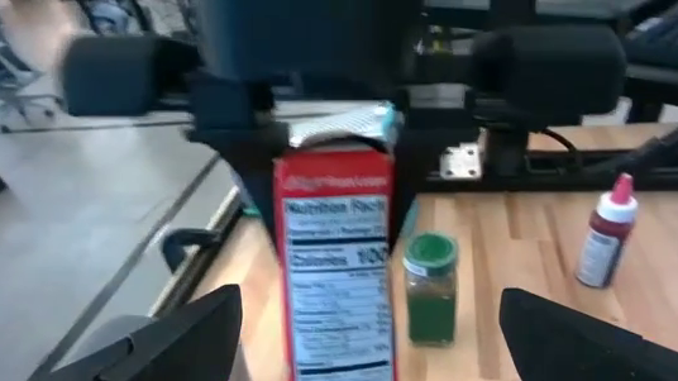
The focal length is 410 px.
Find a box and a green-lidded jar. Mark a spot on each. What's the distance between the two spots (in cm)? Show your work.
Box: pixel (332, 304), depth ≈ 14.4 cm
Green-lidded jar: pixel (431, 285), depth ≈ 32.9 cm
Difference across the image ≈ 8.1 cm
Depth difference = 32.9 − 14.4 = 18.5 cm
Straight-line distance = √(difference across the image² + depth difference²) = √(8.1² + 18.5²) = 20.2 cm
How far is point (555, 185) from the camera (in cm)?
52.7
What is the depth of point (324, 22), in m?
0.086
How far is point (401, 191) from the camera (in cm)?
15.5
